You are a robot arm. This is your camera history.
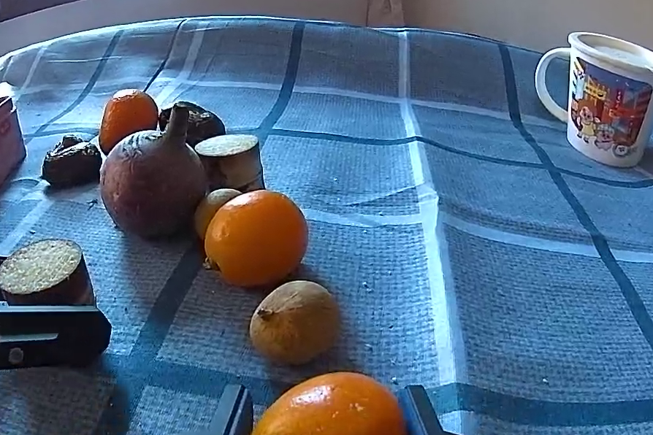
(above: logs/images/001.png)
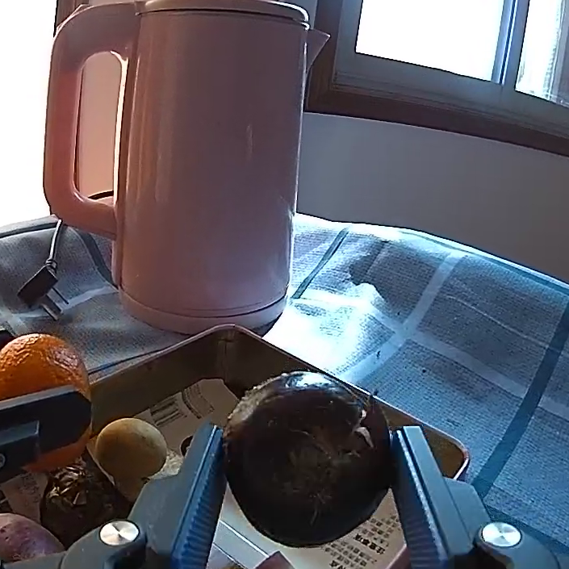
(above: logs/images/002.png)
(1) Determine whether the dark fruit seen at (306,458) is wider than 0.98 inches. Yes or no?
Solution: yes
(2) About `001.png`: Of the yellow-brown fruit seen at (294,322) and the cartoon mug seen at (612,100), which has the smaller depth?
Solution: yellow-brown fruit
